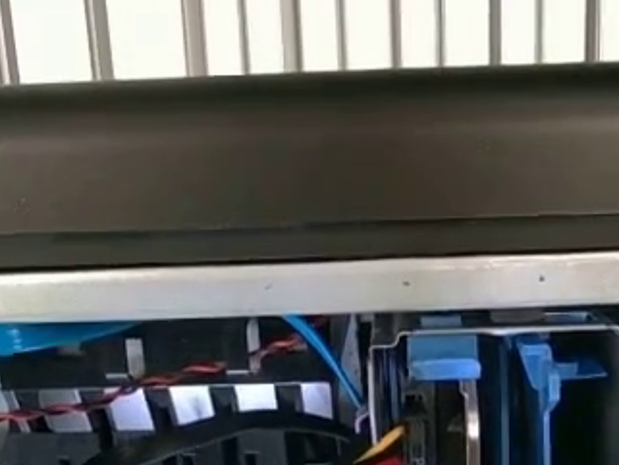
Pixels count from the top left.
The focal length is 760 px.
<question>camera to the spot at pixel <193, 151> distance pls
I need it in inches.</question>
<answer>It's about 6.3 inches away.</answer>
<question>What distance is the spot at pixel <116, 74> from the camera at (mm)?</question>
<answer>Its depth is about 340 millimeters.</answer>
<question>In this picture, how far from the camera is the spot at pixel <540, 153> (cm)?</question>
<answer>It's 15.1 centimeters away.</answer>
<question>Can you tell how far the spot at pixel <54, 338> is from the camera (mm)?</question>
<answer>175 millimeters from the camera.</answer>
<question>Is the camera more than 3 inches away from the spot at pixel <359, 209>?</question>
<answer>Yes</answer>
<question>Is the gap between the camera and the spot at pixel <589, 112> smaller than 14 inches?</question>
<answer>Yes</answer>
